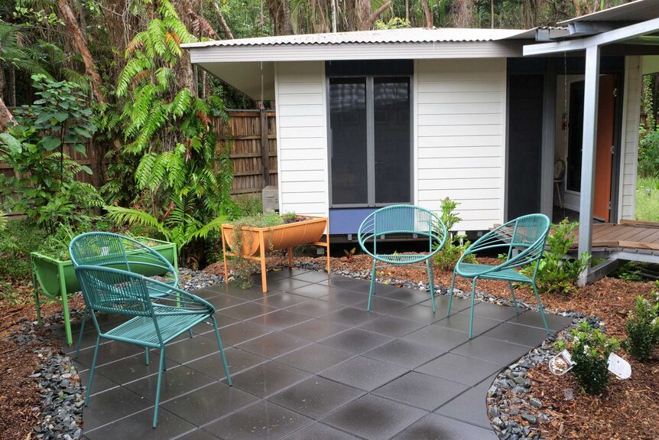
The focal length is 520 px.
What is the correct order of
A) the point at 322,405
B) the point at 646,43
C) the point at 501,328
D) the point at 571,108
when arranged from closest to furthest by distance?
the point at 322,405 < the point at 501,328 < the point at 646,43 < the point at 571,108

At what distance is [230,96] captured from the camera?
13039 millimetres

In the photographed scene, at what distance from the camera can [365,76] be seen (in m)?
6.54

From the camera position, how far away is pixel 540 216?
13.5 ft

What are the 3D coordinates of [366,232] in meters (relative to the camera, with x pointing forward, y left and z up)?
(6.41, -0.46, -0.15)

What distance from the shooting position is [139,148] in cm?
675

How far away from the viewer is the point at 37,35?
1091 centimetres

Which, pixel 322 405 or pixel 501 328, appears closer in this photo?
pixel 322 405

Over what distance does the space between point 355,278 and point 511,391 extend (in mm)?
2879

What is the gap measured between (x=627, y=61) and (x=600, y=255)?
9.45 feet

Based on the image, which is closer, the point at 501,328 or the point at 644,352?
the point at 644,352

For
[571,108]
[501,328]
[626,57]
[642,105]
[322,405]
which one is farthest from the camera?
[642,105]

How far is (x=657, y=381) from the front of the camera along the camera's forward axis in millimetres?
3004

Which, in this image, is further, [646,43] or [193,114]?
[193,114]

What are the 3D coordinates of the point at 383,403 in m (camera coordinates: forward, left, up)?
(2.87, -0.30, -1.01)

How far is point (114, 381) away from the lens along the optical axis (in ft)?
10.7

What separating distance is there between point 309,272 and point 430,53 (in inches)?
113

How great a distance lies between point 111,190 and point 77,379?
5.56m

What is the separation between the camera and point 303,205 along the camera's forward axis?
6719mm

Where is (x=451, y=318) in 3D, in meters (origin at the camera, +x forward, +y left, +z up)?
(4.30, -1.01, -0.81)

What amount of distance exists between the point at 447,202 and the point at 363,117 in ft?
5.06

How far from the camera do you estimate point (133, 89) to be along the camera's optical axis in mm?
7414

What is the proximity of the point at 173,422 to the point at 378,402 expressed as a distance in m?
1.10
